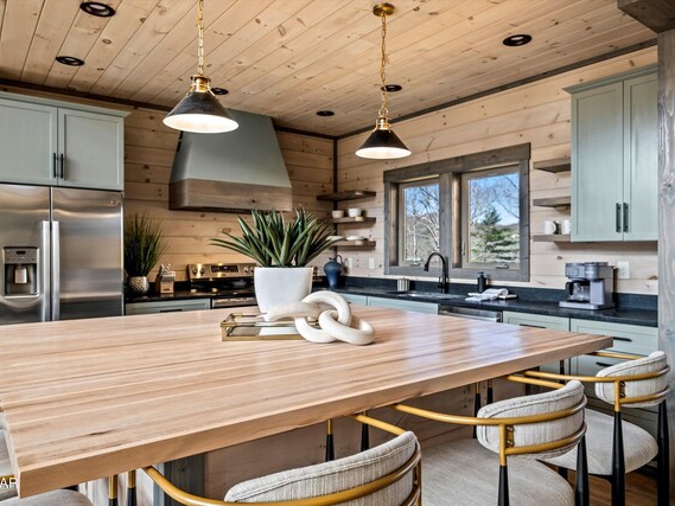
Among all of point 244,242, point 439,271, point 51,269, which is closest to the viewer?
point 244,242

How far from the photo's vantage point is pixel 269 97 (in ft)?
13.7

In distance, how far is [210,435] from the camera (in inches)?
32.9

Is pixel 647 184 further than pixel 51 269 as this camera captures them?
No

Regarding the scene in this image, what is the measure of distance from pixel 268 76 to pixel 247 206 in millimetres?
1226

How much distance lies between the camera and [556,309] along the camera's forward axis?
116 inches

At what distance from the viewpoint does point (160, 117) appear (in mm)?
4420

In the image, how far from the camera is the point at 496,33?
2.91 metres

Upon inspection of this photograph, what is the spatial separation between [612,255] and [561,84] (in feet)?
4.08

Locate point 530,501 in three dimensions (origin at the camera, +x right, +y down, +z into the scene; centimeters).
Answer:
(47, 60, 119)

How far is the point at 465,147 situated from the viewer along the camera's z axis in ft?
13.4

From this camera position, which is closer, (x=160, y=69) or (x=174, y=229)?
(x=160, y=69)

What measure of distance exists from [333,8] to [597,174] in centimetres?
180

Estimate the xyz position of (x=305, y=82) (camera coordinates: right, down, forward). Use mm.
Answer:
(-244, -1301, 3795)

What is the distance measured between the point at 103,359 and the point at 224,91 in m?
3.13

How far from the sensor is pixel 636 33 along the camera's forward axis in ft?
9.52

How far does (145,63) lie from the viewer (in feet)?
11.1

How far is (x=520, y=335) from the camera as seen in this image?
5.78 feet

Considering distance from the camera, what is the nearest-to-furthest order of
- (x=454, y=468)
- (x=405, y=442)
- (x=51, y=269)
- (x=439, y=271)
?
1. (x=405, y=442)
2. (x=454, y=468)
3. (x=51, y=269)
4. (x=439, y=271)

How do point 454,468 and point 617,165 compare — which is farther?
point 617,165

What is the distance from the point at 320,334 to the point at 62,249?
2.59 metres

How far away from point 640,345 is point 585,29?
70.9 inches

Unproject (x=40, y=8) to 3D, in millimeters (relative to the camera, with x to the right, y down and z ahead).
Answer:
(-1557, -1284, 2638)
